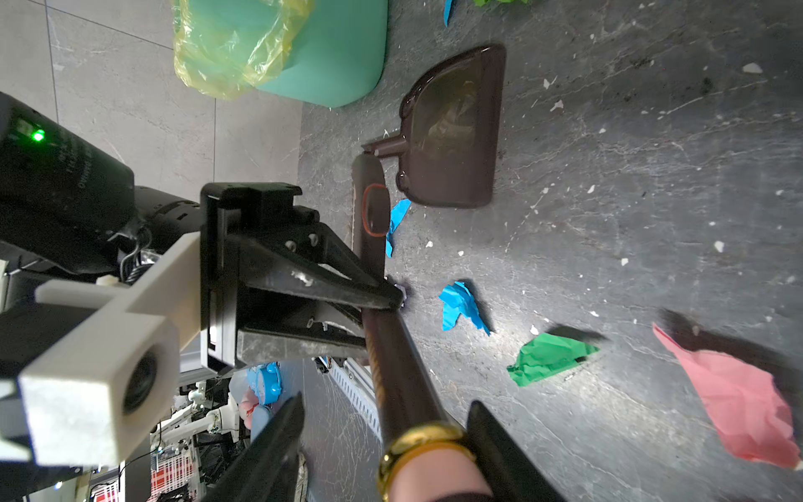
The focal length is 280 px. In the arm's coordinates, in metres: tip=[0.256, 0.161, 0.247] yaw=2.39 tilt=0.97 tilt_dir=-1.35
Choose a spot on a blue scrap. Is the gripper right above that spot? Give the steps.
Blue scrap: pixel (456, 297)
Going straight down, the gripper lands at: (380, 412)
Offset right in the image ≈ -0.127 m (measured parallel to the ground, though from here the point appears right of the landing spot)
Offset up in the image ≈ 0.003 m
Image right, in the arm's axes = (cos(yaw), sin(yaw)) = (cos(2.39), sin(2.39)) = (-0.731, 0.683)
Image up, in the arm's axes = (-sin(yaw), cos(yaw)) = (-0.683, -0.731)
Move = offset right · image right + offset up · image up = -0.127 · (-0.731, 0.683) + 0.003 · (-0.683, -0.731) = (0.091, -0.089) m
Target = tip + move = (0.256, 0.161) + (0.091, -0.089) = (0.347, 0.072) m
Distance to move = √(0.091² + (-0.089)²) = 0.127 m
Lined up (within 0.02 m)? 0.127 ≥ 0.02, so no
